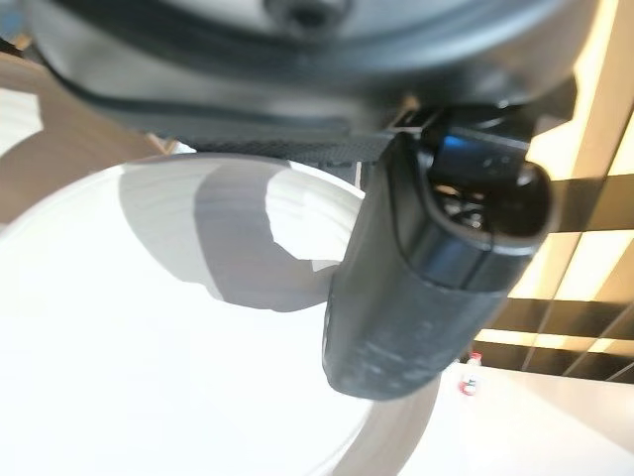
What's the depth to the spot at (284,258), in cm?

~11.5 cm

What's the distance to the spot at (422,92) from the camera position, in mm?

~42 mm

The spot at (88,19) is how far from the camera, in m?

~0.038 m

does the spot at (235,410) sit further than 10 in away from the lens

No

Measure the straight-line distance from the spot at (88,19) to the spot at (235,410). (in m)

~0.129 m

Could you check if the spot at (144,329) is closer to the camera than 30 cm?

Yes

